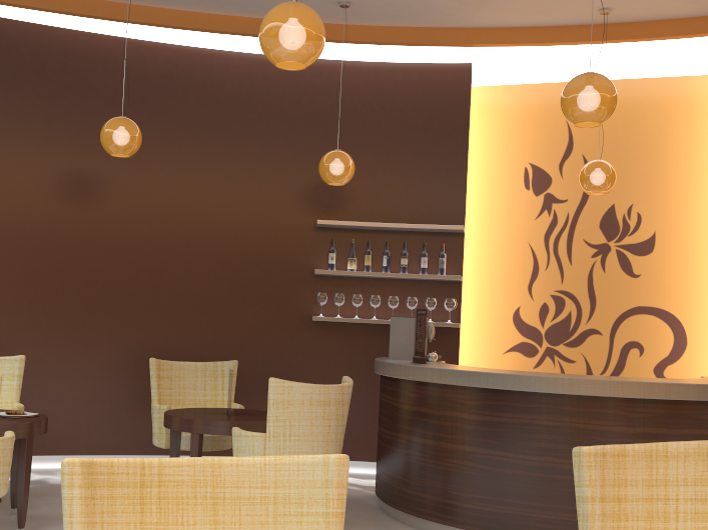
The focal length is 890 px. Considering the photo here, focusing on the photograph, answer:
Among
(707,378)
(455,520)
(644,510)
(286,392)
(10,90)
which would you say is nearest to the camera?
(644,510)

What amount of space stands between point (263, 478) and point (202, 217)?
5.91 metres

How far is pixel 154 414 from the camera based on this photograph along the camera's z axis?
6.68 m

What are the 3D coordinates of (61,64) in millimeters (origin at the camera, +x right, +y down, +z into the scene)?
(-2527, -1732, 7660)

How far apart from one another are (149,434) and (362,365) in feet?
6.61

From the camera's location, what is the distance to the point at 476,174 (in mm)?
8976

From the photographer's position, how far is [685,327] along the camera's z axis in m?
8.25

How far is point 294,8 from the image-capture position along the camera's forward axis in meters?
3.91

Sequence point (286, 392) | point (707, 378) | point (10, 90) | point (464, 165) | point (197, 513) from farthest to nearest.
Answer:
point (464, 165) > point (10, 90) > point (707, 378) > point (286, 392) > point (197, 513)

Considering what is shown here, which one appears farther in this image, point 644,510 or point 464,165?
point 464,165

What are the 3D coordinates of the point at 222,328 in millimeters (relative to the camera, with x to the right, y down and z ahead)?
(-1194, 579, 8016)

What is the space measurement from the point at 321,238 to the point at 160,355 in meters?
1.81

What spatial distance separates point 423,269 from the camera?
8.03 metres

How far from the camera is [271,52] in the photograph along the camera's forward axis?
13.0ft

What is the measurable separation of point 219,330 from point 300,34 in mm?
4527

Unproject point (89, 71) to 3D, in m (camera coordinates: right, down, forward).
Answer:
(-2.31, -1.69, 7.75)

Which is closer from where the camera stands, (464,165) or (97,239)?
(97,239)

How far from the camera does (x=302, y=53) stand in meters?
3.93

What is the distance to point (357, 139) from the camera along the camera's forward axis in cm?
829

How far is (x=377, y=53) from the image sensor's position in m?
8.35

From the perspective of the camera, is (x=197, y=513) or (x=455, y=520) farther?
(x=455, y=520)

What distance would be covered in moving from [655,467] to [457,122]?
553 cm

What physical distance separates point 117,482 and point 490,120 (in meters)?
7.38
